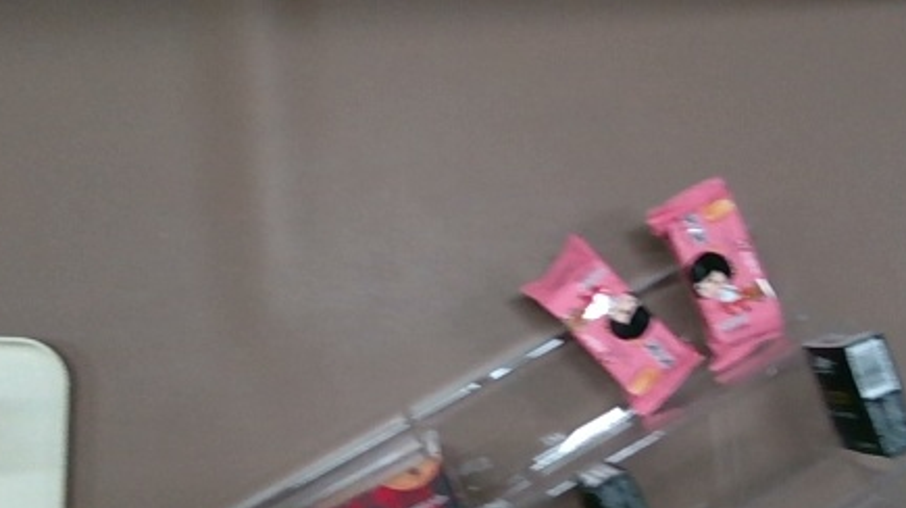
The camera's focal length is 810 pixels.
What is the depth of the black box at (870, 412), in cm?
48.0
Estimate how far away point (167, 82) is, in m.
0.591
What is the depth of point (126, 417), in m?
0.589
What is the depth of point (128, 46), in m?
0.590
